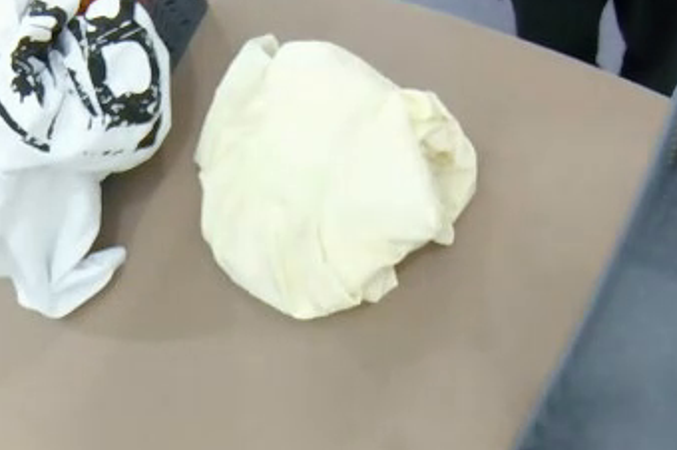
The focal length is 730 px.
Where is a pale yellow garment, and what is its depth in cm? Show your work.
Location: (337, 170)
Edges: (267, 301), (380, 74)
Size in the image = sqrt((380 - 267)**2 + (301 - 74)**2) = 254 px
Physical size ~ 20.5 cm
Distance = focal length * physical size / size in the image = 730 * 20.5 / 254 = 58.9 cm
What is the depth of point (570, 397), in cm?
49.4
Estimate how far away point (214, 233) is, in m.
0.613
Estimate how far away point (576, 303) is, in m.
0.509
